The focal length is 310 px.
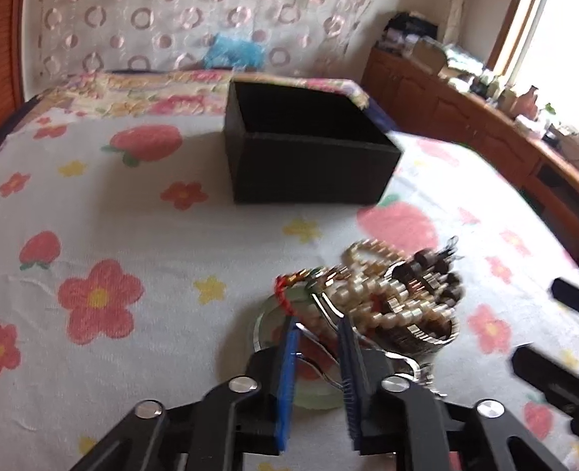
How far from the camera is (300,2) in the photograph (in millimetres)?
1628

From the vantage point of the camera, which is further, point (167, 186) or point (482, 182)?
point (482, 182)

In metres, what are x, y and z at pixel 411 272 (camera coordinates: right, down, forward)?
(0.077, 0.023, 0.185)

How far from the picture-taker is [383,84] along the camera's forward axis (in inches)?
76.20

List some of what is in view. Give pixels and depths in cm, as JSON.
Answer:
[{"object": "bed", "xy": [117, 247], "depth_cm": 17.9}, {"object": "silver comb", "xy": [316, 341], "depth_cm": 15.4}, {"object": "beads", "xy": [400, 298], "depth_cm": 16.0}]

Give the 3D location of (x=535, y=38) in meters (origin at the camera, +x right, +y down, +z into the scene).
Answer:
(1.532, -1.312, 1.216)

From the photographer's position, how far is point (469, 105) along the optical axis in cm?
129.8

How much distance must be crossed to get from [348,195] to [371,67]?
87.57 inches

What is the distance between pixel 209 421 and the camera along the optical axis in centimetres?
6.1

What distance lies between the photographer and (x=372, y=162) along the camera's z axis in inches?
9.03

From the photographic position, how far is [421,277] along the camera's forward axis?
0.619 ft

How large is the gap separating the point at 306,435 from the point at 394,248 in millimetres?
155

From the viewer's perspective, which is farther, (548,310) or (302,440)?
(548,310)

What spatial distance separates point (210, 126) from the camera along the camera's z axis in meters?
0.317

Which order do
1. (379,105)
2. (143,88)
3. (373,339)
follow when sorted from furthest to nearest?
(379,105) → (143,88) → (373,339)

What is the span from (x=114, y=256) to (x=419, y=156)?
36.6 centimetres

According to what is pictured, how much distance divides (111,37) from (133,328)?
211.5 centimetres

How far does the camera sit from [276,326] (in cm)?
16.4
